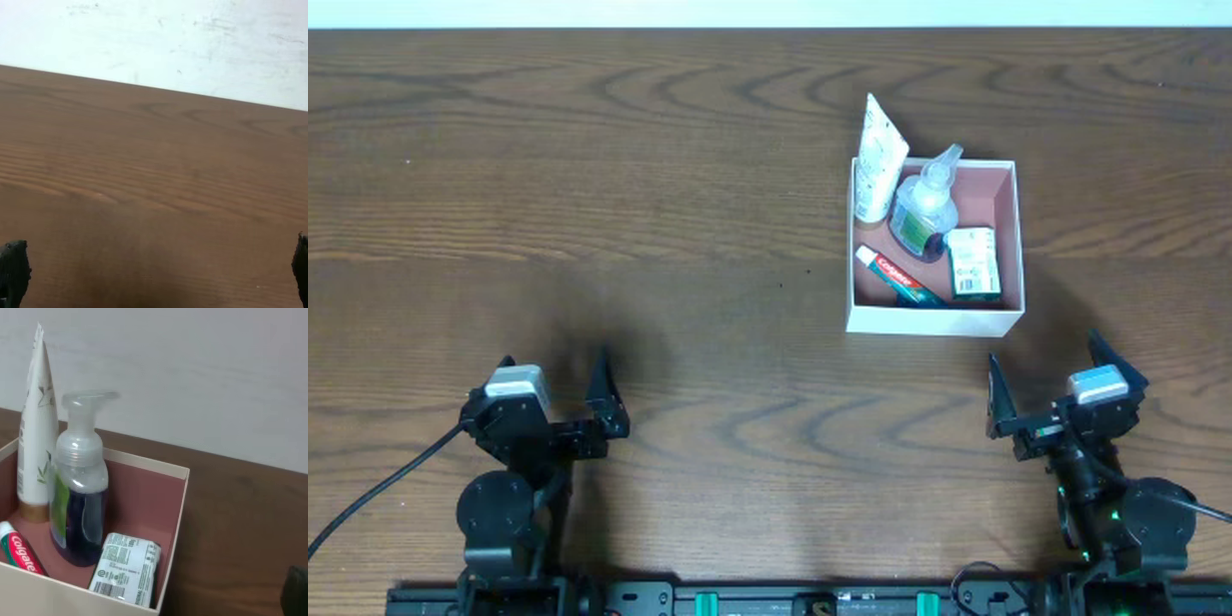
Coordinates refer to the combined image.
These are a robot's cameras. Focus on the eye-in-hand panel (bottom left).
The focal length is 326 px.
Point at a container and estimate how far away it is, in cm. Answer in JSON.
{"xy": [35, 603], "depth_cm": 19.8}
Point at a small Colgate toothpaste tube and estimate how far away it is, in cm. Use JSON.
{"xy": [21, 555], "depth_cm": 28.9}
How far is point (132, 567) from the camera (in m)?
0.285
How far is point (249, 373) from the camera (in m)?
0.514
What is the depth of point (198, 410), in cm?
56.2
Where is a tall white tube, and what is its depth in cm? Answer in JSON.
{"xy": [35, 423], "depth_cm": 30.1}
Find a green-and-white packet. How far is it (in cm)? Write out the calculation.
Position in the image: (125, 564)
Endpoints: (99, 560), (155, 576)
Apparent size = √((155 - 99)² + (576 - 560)²) = 58 px
True size ≈ 5.1 cm
Distance = focal length × true size / apparent size = 326 × 5.1 / 58 = 28.7 cm
